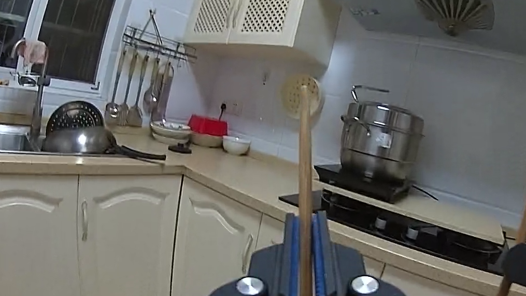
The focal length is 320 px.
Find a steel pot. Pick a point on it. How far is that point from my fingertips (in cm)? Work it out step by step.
Where the fingertips would meet: at (302, 226), depth ≈ 13.1 cm
Steel pot: at (381, 136), depth ≈ 99.2 cm
Ahead = object depth - fingertip depth = 99.2 - 13.1 = 86.1 cm
Right of the fingertips ≈ 25.0 cm
Down from the fingertips ≈ -5.6 cm
Distance = √(ahead² + right² + down²) = √(86.1² + 25.0² + (-5.6)²) = 89.8 cm
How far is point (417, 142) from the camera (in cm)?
105.2
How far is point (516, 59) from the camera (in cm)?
106.8
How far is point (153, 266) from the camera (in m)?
1.12
